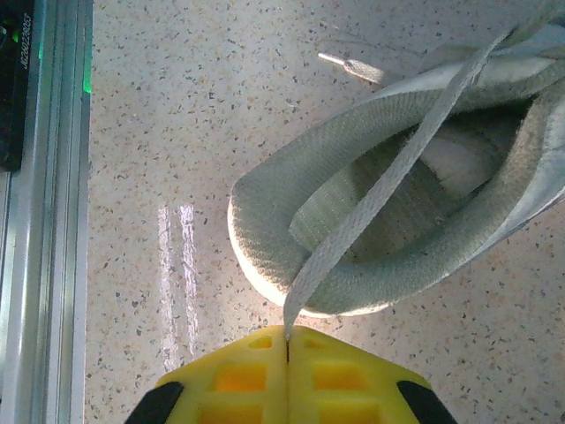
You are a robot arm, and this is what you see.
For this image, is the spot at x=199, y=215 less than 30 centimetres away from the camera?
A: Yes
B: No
A
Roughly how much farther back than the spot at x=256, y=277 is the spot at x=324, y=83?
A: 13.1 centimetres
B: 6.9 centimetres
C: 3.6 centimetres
A
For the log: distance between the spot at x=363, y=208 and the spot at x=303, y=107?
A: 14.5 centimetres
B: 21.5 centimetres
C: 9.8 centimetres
A
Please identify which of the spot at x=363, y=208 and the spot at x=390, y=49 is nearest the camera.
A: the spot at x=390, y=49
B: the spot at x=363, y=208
B
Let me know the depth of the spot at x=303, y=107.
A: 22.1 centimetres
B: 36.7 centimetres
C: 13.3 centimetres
A
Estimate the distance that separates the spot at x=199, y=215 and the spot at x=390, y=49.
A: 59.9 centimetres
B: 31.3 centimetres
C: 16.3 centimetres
C
